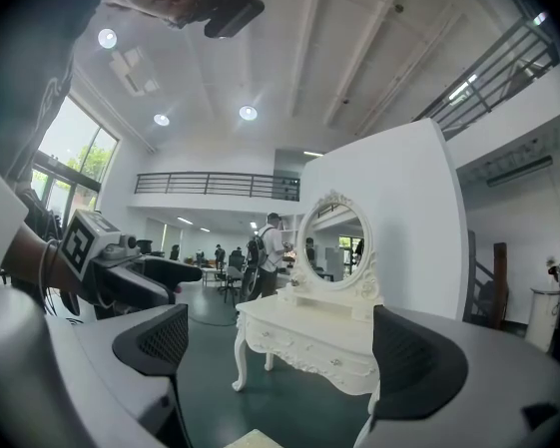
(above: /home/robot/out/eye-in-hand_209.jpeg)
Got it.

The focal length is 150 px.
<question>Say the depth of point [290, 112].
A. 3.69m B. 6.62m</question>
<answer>A. 3.69m</answer>
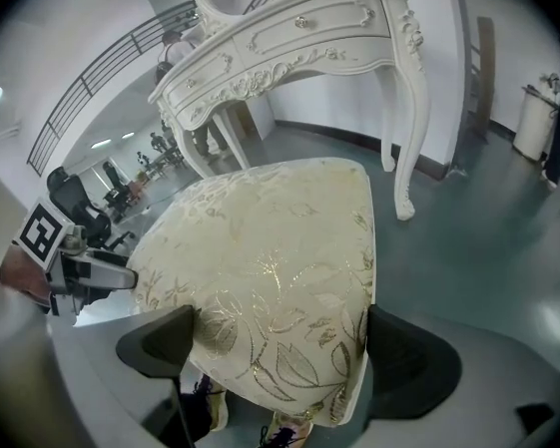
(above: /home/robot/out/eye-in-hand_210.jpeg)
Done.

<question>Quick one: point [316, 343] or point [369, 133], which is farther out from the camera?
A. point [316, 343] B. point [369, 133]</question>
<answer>B. point [369, 133]</answer>
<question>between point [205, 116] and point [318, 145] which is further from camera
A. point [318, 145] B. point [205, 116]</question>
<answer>A. point [318, 145]</answer>
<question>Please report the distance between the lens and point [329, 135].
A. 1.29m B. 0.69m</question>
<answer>A. 1.29m</answer>
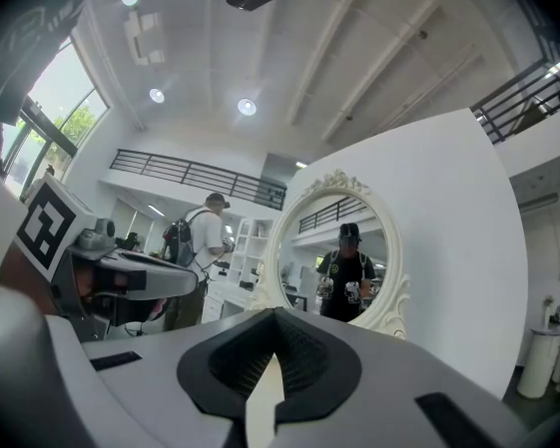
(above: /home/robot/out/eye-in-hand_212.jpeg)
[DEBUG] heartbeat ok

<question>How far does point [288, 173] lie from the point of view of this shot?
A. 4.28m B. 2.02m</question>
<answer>A. 4.28m</answer>
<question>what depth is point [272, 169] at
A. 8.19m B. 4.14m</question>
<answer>B. 4.14m</answer>
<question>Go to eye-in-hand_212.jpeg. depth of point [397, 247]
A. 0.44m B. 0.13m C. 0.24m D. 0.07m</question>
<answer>A. 0.44m</answer>
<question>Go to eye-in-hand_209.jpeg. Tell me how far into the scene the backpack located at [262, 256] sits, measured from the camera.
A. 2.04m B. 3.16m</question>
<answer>A. 2.04m</answer>
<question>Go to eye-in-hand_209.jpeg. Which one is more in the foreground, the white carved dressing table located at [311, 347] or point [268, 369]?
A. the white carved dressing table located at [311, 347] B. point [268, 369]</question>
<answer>A. the white carved dressing table located at [311, 347]</answer>
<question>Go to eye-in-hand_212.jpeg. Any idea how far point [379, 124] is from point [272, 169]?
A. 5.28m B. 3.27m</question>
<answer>B. 3.27m</answer>
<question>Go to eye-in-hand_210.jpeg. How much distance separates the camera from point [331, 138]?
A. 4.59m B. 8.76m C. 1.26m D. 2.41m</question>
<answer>C. 1.26m</answer>
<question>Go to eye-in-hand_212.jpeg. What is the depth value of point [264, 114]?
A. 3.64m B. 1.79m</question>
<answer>A. 3.64m</answer>
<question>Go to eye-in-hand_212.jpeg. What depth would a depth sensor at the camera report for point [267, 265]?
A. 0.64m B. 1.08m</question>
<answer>A. 0.64m</answer>
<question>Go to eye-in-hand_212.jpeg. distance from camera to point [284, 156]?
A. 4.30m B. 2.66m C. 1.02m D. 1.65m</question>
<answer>A. 4.30m</answer>
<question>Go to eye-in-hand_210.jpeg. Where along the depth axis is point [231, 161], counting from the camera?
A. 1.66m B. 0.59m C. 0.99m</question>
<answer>A. 1.66m</answer>
